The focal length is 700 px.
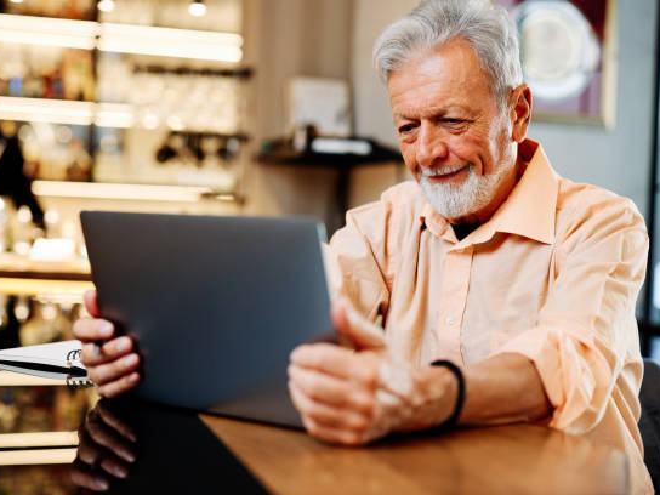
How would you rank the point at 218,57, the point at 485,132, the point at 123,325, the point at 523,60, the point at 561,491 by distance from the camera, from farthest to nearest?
the point at 218,57 > the point at 523,60 > the point at 485,132 > the point at 123,325 > the point at 561,491

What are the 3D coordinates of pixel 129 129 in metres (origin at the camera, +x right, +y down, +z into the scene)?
(-1.25, -0.73, 4.35)

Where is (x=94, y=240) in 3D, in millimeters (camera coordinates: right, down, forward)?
(-310, -9, 922)

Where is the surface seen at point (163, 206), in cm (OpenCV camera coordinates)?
(-105, -26, 443)

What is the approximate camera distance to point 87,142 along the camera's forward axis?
428 cm

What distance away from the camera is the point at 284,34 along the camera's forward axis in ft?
14.5

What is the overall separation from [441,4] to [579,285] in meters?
0.57

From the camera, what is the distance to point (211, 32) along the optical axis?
4506 millimetres

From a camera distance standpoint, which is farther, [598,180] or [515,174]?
[598,180]

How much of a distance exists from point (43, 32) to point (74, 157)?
0.77 m

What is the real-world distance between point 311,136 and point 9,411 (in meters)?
3.25

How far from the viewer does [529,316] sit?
1.28 m

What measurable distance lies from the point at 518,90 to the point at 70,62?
356 centimetres

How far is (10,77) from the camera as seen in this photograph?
165 inches

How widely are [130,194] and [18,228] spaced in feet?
2.23

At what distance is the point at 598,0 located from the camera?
390cm

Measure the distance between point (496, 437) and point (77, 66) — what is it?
407 cm

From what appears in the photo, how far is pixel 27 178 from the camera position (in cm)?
406

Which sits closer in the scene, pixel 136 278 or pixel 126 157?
pixel 136 278

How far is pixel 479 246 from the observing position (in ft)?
4.36

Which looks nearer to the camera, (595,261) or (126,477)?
(126,477)

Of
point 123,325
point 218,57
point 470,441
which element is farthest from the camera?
point 218,57

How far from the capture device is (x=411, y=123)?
4.39 ft
